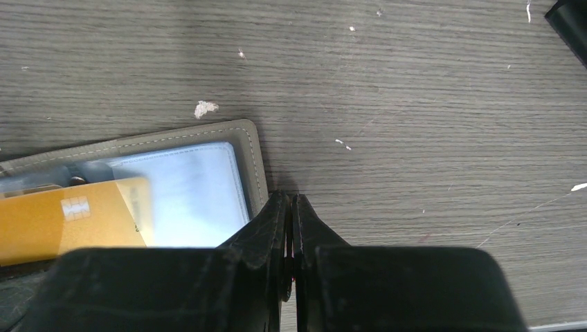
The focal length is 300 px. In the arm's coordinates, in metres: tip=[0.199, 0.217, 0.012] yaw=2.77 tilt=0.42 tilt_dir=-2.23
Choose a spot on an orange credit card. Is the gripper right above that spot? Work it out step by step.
Orange credit card: at (94, 214)
Spot straight below the gripper: (288, 195)
Error right in the image ≈ -0.084 m
Error up in the image ≈ 0.008 m, after correcting for the viewing angle (in raw pixels, the point is below the landing spot)
Image right, in the arm's axes = (cos(yaw), sin(yaw)) = (cos(2.77), sin(2.77)) = (-0.932, 0.363)
Image up, in the arm's axes = (-sin(yaw), cos(yaw)) = (-0.363, -0.932)
Move = error right × image right + error up × image up = -0.084 × (-0.932, 0.363) + 0.008 × (-0.363, -0.932) = (0.075, -0.038) m
New position = tip + move = (0.199, 0.217) + (0.075, -0.038) = (0.274, 0.179) m
Length of the move = √(0.075² + (-0.038)²) = 0.084 m
Lined up (within 0.02 m)? 0.084 ≥ 0.02, so no
